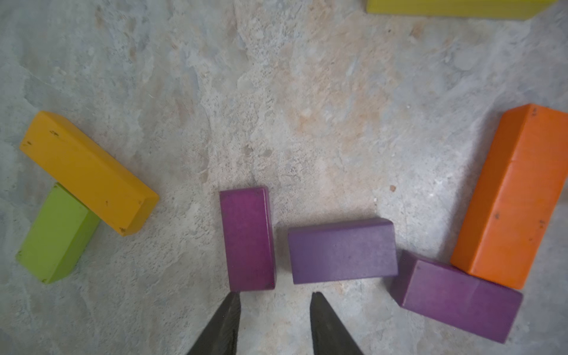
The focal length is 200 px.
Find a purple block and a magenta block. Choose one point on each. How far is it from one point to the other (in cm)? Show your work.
Purple block: pixel (343, 251), depth ≈ 11.2 cm
Magenta block: pixel (247, 239), depth ≈ 11.6 cm
Offset in the image plane ≈ 5.5 cm
Depth offset = 11.6 - 11.2 = 0.4 cm
Distance = √(offset in the image plane² + depth offset²) = √(5.5² + 0.4²) = 5.5 cm
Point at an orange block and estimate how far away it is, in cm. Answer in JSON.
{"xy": [509, 197], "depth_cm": 10.3}
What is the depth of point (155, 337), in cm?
14.0
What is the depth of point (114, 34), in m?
0.130
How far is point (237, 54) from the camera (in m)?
0.124
